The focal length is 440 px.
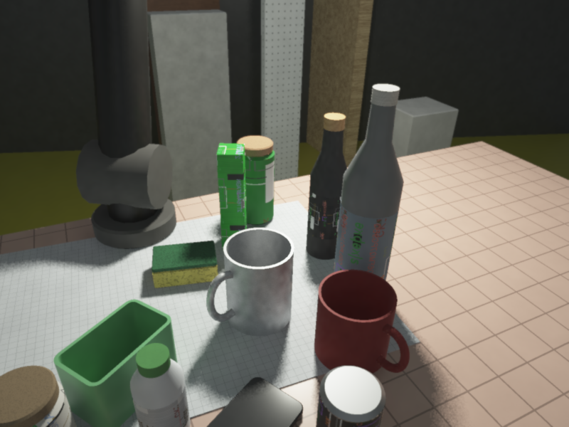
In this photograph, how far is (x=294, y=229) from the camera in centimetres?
79.8

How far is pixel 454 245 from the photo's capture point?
769mm

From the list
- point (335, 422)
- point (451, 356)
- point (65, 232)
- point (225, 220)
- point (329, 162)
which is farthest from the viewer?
point (65, 232)

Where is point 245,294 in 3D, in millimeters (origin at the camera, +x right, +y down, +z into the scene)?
(-48, 99, 544)

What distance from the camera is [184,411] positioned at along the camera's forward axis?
1.449 feet

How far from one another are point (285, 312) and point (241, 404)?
0.135 m

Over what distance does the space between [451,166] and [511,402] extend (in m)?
0.652

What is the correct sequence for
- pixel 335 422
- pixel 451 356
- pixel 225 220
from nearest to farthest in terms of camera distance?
pixel 335 422 < pixel 451 356 < pixel 225 220

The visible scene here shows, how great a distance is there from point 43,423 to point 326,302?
0.327 meters

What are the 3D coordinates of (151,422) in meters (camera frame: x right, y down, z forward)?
(-0.127, 0.199, 0.421)

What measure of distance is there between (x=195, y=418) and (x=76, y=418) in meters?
0.125

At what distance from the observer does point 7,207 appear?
2375 mm

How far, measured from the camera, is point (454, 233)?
2.638 feet

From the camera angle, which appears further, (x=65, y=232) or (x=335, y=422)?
(x=65, y=232)

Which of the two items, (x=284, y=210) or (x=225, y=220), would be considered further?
(x=284, y=210)

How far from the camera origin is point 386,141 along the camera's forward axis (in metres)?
0.521

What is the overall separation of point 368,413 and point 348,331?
0.505ft

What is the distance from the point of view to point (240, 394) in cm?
49.2

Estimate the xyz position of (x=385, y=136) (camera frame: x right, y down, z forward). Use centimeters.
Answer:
(11.8, -9.0, 51.8)

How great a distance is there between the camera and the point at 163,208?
0.783m

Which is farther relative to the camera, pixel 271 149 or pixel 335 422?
pixel 271 149

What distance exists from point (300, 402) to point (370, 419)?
165mm

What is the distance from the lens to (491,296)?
25.90 inches
